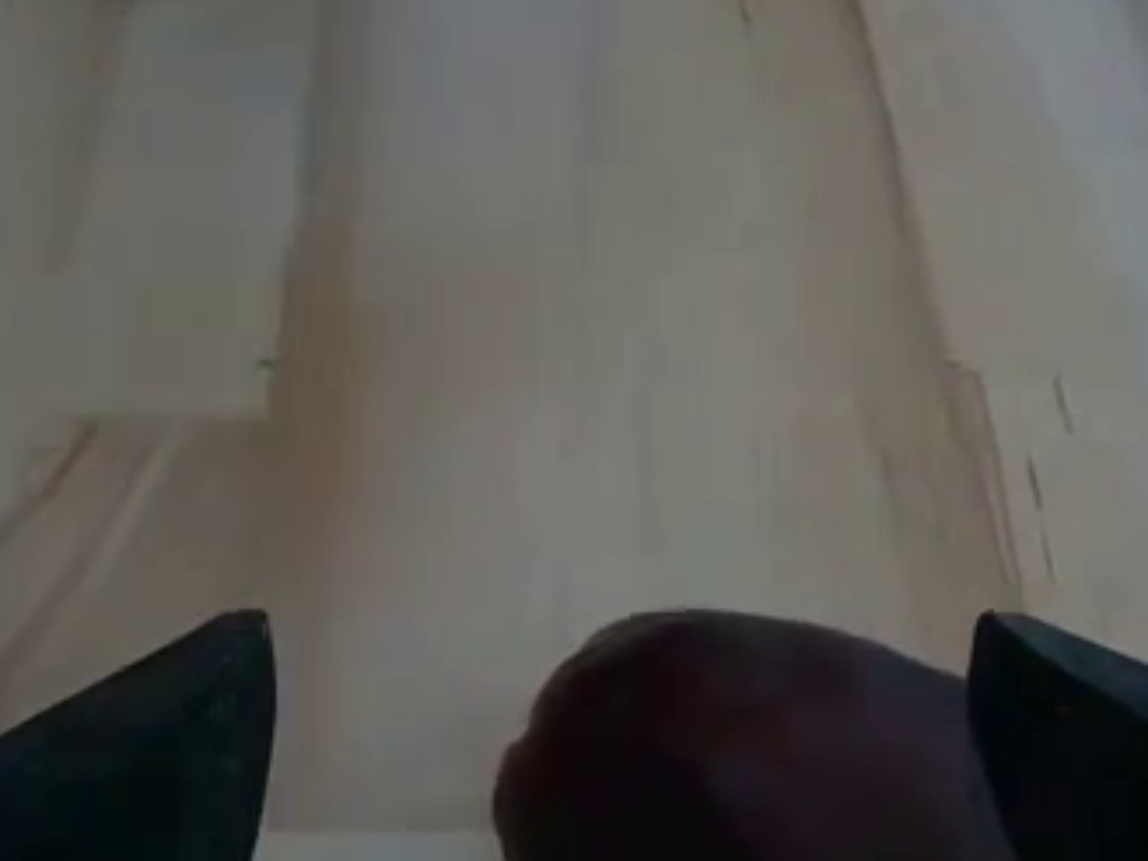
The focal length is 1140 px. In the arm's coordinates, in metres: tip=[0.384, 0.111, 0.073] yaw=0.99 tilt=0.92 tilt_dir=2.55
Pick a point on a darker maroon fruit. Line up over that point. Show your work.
Darker maroon fruit: at (754, 848)
Where the gripper would land: (604, 792)
Offset right in the picture: about 0.017 m
Offset up in the picture: about -0.008 m
Picture right, in the arm's axes = (cos(yaw), sin(yaw)) = (cos(0.99), sin(0.99)) = (0.549, 0.836)
Picture up, in the arm's axes = (-sin(yaw), cos(yaw)) = (-0.836, 0.549)
Move = offset right * picture right + offset up * picture up = 0.017 * (0.549, 0.836) + (-0.008) * (-0.836, 0.549) = (0.016, 0.010) m
Target = tip + move = (0.384, 0.111) + (0.016, 0.010) = (0.400, 0.121) m
Length of the move = sqrt(0.016^2 + 0.010^2) = 0.019 m
Already lined up (within 0.02 m)? 0.019 < 0.02, so yes
